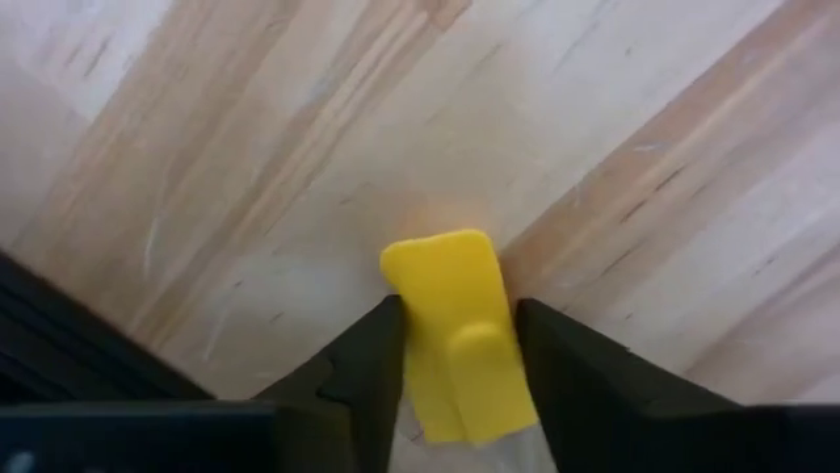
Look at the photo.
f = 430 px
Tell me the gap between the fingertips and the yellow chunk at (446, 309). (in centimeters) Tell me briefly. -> The separation between the fingertips and the yellow chunk at (446, 309) measures 1.4 cm.
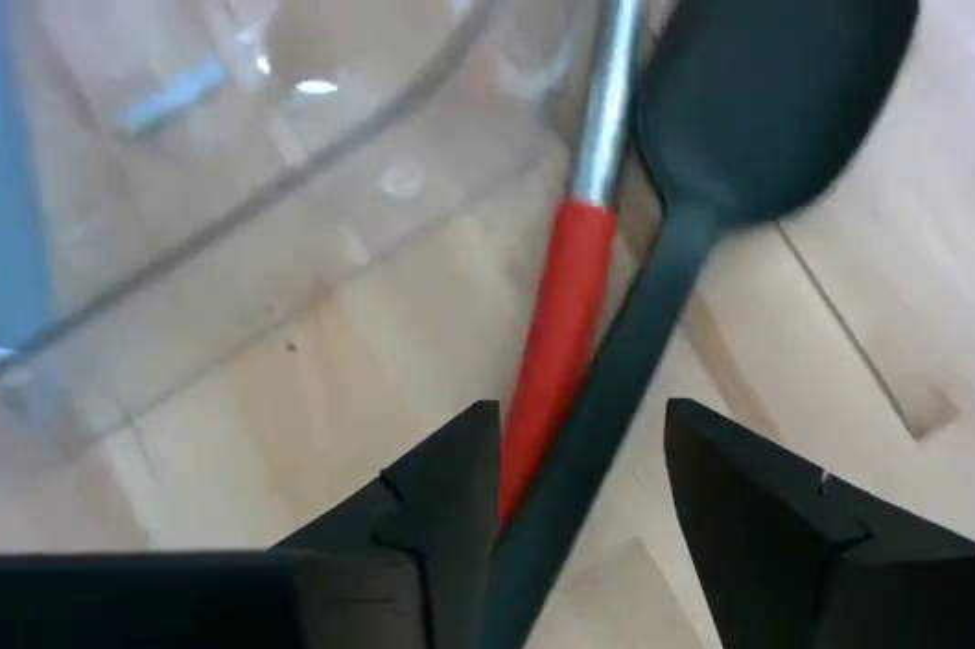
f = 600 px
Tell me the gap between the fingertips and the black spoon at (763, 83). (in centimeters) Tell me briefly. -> The separation between the fingertips and the black spoon at (763, 83) measures 13.3 cm.
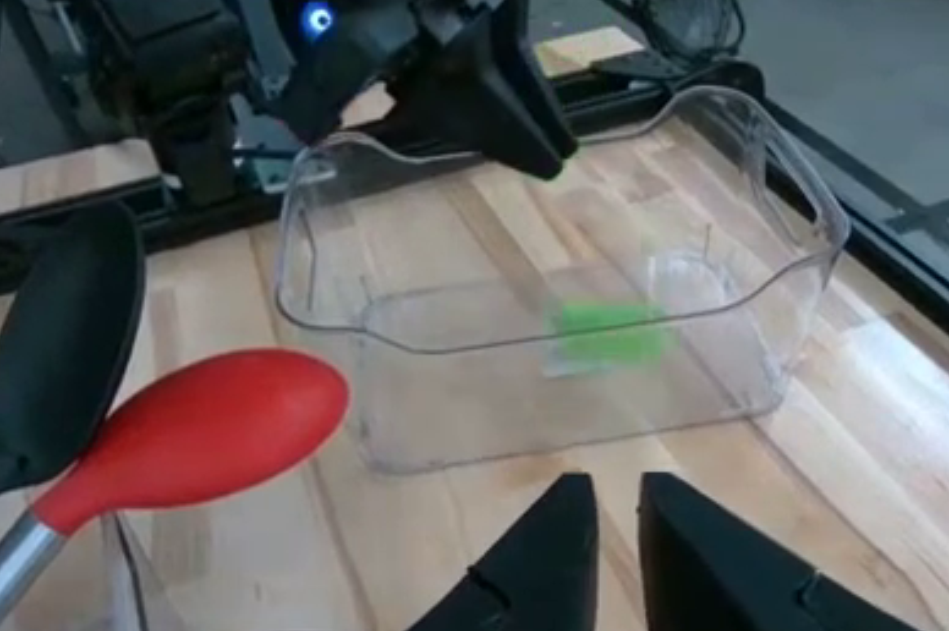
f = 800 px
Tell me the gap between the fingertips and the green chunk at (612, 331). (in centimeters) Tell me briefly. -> The separation between the fingertips and the green chunk at (612, 331) measures 24.5 cm.
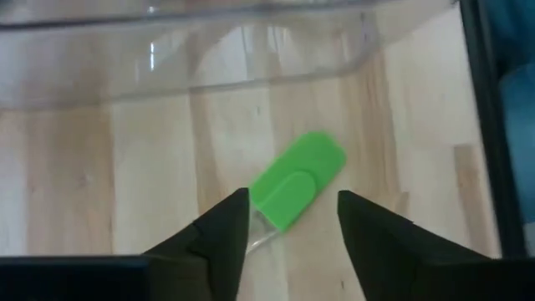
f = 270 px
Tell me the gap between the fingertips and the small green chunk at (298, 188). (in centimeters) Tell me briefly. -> The separation between the fingertips and the small green chunk at (298, 188) measures 5.5 cm.
